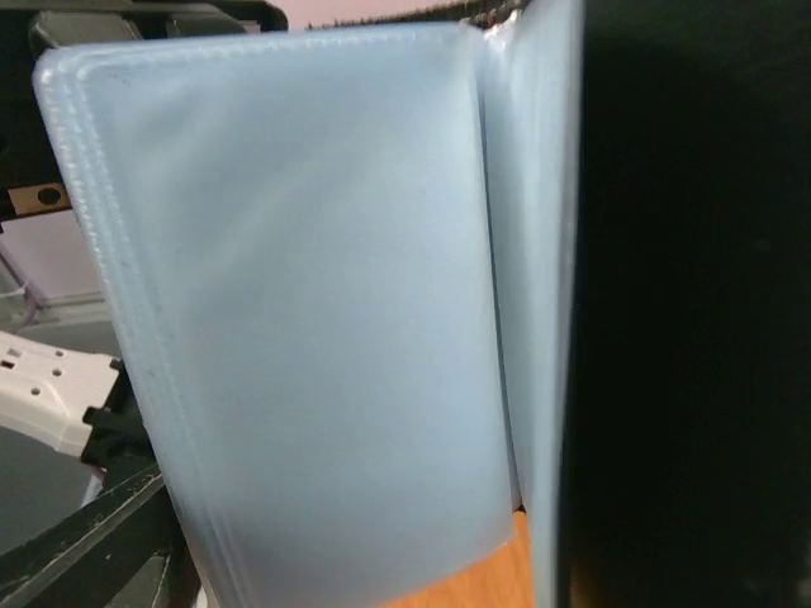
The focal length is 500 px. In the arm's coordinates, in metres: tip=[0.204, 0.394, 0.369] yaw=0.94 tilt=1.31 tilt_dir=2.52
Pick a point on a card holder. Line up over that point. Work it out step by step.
Card holder: pixel (294, 199)
Where the gripper would land: (405, 476)
Gap right in the image ≈ -0.016 m
Gap up in the image ≈ 0.014 m
Image right, in the arm's axes = (cos(yaw), sin(yaw)) = (cos(0.94), sin(0.94)) = (0.590, 0.808)
Image up, in the arm's axes = (-sin(yaw), cos(yaw)) = (-0.808, 0.590)
Move = gap right * image right + gap up * image up = -0.016 * (0.590, 0.808) + 0.014 * (-0.808, 0.590) = (-0.021, -0.005) m
New position = tip + move = (0.204, 0.394) + (-0.021, -0.005) = (0.183, 0.389) m
Length of the move = sqrt((-0.021)^2 + (-0.005)^2) = 0.022 m
Lined up to begin with (within 0.02 m)? 0.022 >= 0.02, so no
